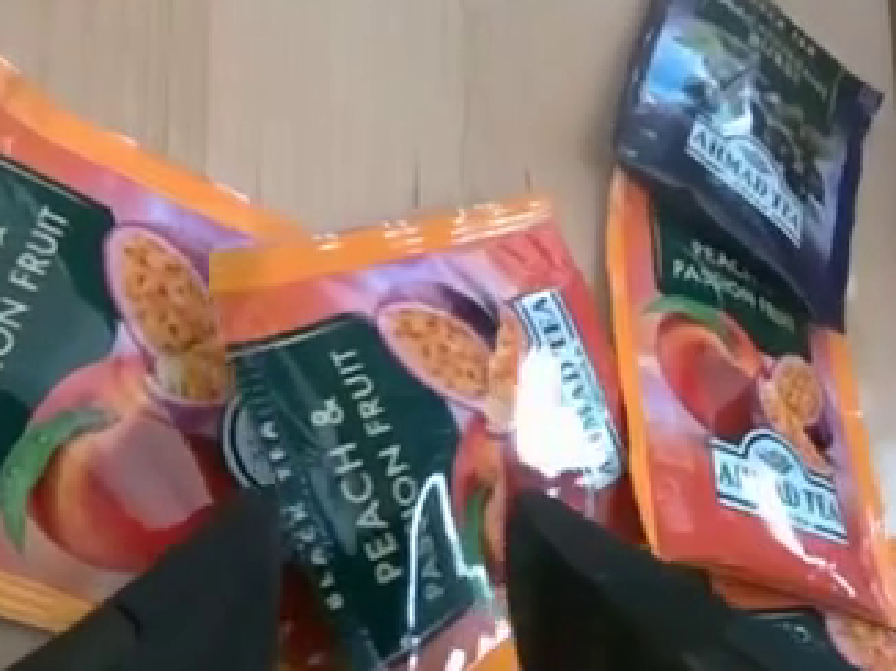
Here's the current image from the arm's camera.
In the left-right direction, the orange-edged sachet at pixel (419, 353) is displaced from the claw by 0.4 centimetres to the right.
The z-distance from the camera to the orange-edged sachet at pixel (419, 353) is 12.4 centimetres.
